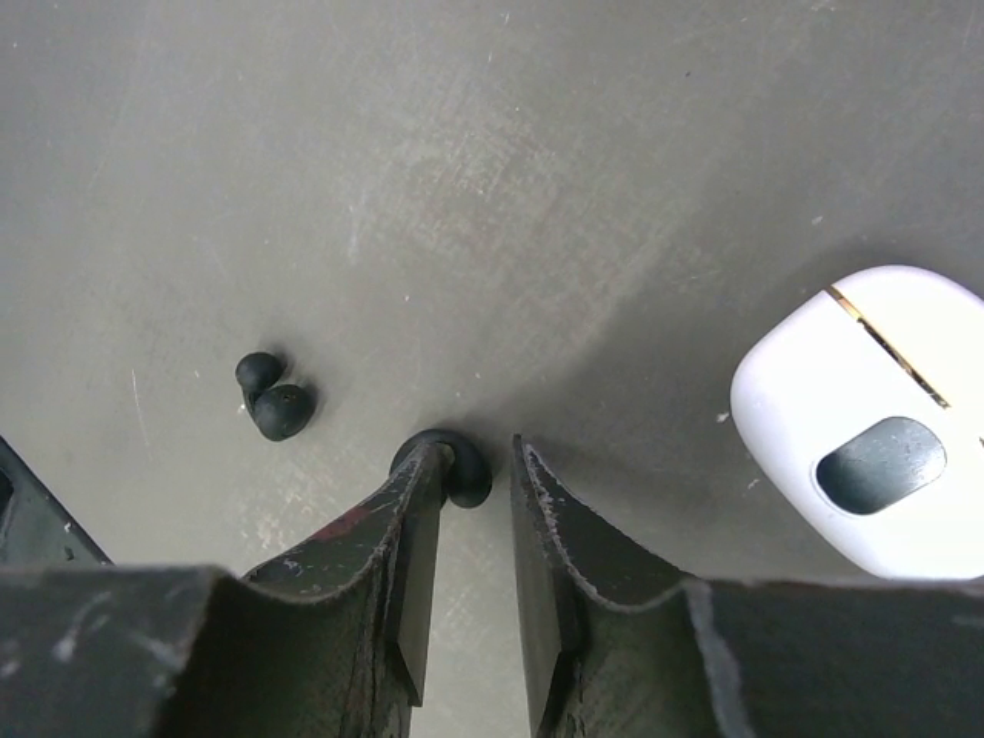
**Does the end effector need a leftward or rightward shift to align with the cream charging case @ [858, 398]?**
Right, that's it.

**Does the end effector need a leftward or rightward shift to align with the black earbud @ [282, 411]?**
Left, that's it.

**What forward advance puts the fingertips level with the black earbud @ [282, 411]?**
0.019 meters along the approach axis.

